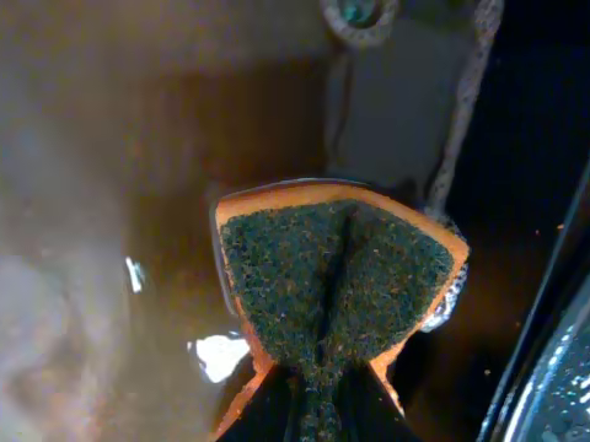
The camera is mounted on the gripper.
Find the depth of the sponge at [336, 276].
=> about 7.9 cm
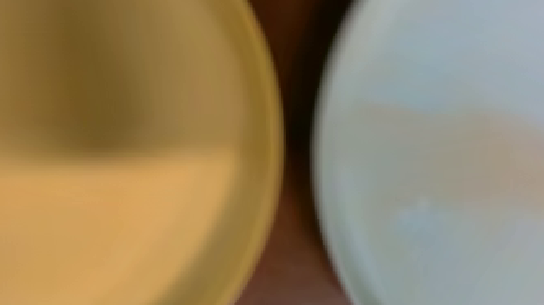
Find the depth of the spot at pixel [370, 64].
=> about 19.1 cm
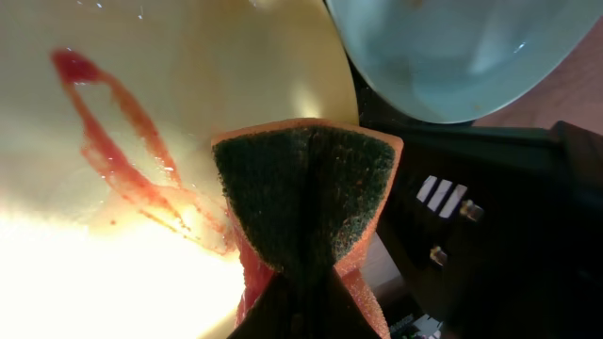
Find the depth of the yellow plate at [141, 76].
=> about 8.9 cm
